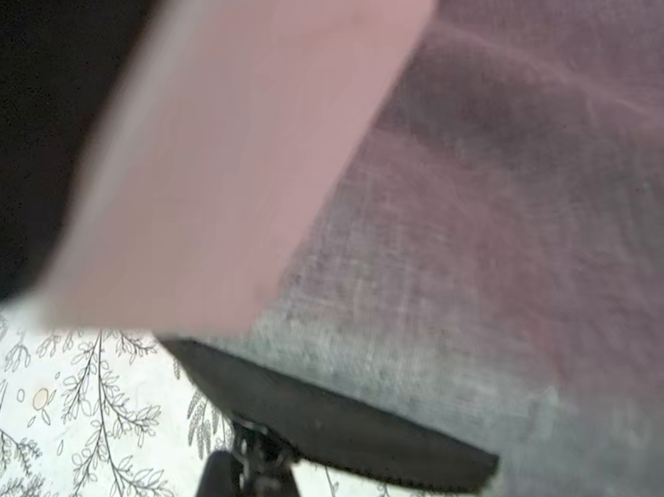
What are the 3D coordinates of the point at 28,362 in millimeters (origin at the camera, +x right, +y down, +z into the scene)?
(-152, 53, 249)

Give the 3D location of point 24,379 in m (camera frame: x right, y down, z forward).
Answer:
(-0.151, 0.060, 0.246)

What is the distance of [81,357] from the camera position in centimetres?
24.0

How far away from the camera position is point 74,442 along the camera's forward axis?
0.728ft

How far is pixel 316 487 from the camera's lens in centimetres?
18.5

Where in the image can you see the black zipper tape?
[346,437]

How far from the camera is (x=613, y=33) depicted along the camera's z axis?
0.507ft

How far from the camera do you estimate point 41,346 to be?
0.826ft

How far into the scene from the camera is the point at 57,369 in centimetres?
24.1

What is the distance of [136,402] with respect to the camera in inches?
8.66

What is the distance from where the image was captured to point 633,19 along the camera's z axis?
6.10 inches
